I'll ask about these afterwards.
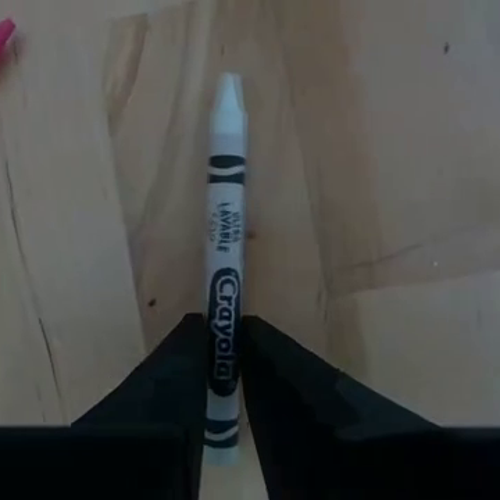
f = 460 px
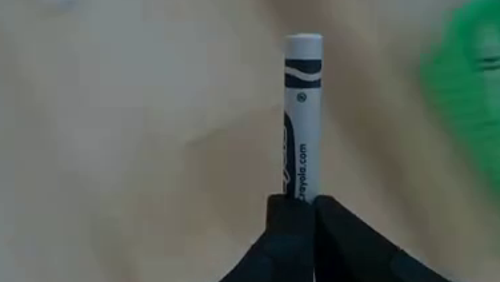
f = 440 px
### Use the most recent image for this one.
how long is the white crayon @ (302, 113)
Approximately 1.5 inches

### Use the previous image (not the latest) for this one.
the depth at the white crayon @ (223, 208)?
Approximately 4.3 inches

